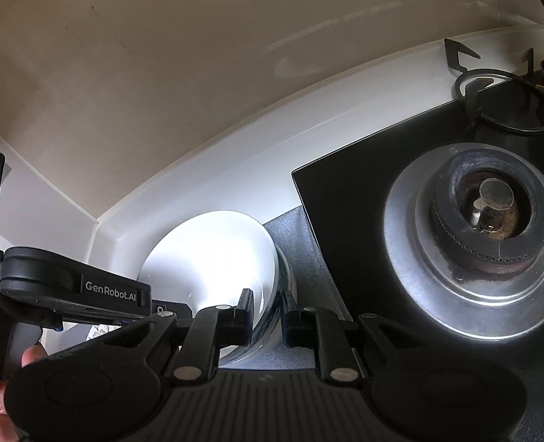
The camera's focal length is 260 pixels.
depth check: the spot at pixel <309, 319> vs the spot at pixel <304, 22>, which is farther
The spot at pixel <304, 22>.

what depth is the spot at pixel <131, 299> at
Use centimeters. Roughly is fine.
About 13 cm.

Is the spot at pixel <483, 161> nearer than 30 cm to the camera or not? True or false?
True.

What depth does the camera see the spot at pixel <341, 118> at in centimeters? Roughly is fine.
About 36 cm.

